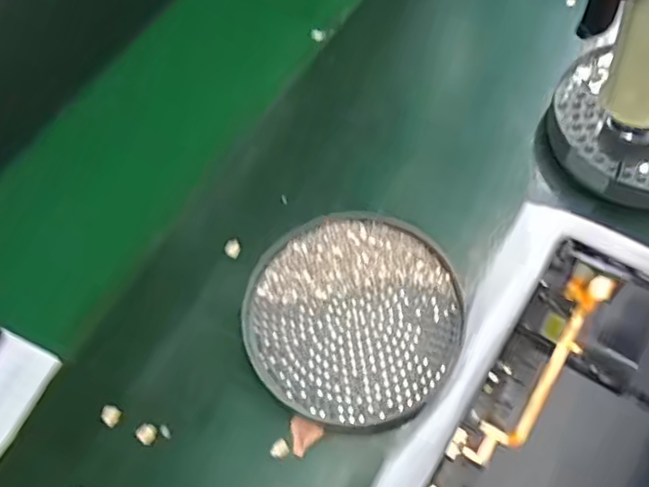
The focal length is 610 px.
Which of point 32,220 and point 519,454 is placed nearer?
point 519,454

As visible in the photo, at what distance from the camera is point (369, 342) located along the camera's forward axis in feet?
1.051

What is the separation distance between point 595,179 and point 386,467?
208mm

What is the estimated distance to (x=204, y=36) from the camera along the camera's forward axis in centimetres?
54.4

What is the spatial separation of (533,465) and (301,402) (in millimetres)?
118

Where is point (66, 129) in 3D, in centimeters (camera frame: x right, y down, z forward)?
(-20.0, -8.8, 49.1)

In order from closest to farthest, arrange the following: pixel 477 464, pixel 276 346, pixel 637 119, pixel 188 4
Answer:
1. pixel 637 119
2. pixel 477 464
3. pixel 276 346
4. pixel 188 4

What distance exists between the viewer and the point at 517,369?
312 mm

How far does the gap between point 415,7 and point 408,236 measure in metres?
0.220

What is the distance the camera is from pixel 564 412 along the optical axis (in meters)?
0.301

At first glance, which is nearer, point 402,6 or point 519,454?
point 519,454

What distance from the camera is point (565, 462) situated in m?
0.290

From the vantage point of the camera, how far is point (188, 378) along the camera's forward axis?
0.327m

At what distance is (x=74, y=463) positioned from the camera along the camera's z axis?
308mm

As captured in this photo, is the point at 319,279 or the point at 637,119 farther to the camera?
the point at 319,279

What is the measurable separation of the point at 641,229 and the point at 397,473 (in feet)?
0.675

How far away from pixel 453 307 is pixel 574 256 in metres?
0.075

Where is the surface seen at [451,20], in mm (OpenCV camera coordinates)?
(99, -173, 470)

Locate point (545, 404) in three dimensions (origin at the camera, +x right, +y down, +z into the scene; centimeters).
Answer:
(11.2, 8.2, 30.3)

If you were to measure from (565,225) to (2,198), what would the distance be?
0.395 meters

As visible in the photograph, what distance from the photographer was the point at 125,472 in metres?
0.308

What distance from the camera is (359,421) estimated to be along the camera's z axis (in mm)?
302

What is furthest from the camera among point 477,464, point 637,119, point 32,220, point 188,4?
point 188,4
